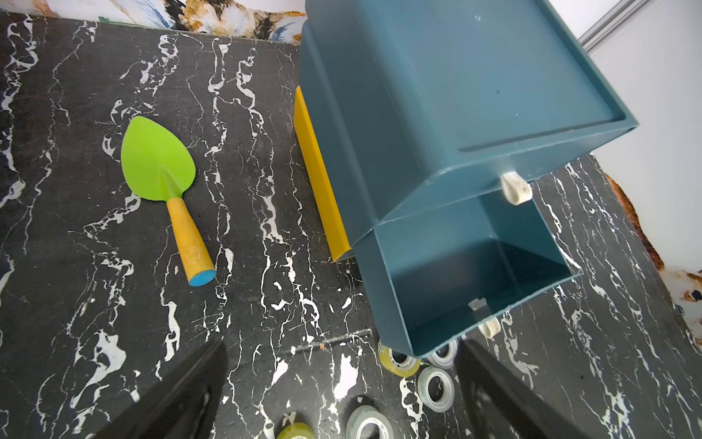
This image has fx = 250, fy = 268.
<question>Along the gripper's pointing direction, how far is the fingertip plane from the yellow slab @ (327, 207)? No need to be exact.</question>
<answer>approx. 19 cm</answer>
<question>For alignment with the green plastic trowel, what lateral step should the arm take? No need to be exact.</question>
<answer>left by 22 cm</answer>
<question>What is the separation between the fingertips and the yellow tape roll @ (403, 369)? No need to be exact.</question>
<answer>approx. 23 cm</answer>
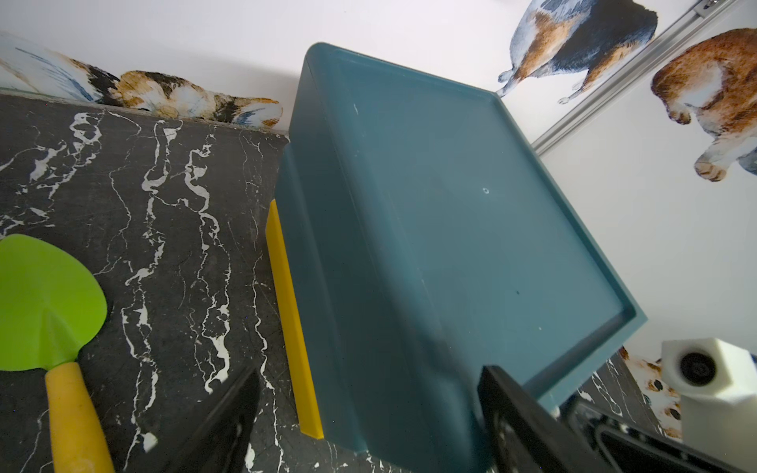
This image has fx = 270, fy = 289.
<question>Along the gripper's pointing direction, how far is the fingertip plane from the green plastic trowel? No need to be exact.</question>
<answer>approx. 11 cm</answer>
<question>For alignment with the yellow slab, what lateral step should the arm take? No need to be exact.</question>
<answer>left by 5 cm</answer>
